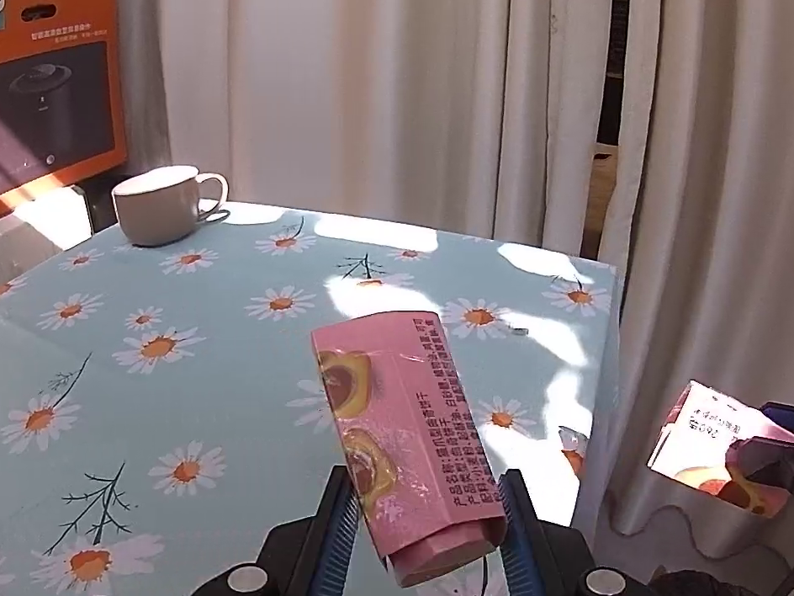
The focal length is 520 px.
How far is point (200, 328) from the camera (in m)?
0.366
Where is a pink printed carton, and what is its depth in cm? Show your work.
Location: (404, 430)
Edge pixels: (346, 463), (473, 421)
Size in the image = √((473 - 346)² + (463 - 421)²) = 134 px
True size ≈ 2.8 cm
Distance from the camera = focal length × true size / size in the image = 520 × 2.8 / 134 = 10.9 cm
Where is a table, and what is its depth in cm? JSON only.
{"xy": [5, 396], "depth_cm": 28.5}
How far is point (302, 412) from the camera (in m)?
0.294
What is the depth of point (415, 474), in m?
0.102
